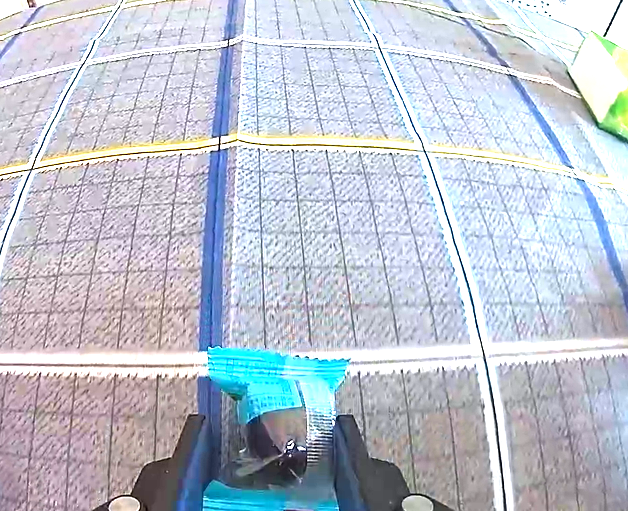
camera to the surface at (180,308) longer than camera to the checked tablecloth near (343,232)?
no
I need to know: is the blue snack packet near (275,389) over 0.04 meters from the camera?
yes
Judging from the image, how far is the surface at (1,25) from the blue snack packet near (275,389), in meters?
about 0.476 meters
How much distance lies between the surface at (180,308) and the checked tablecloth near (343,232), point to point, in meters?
about 0.073 meters
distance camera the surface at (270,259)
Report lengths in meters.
about 0.164 meters
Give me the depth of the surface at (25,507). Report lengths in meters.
about 0.100 meters
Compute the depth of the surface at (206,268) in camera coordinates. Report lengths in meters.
about 0.159 meters
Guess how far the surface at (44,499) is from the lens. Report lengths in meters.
about 0.103 meters
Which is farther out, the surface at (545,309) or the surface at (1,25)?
the surface at (1,25)
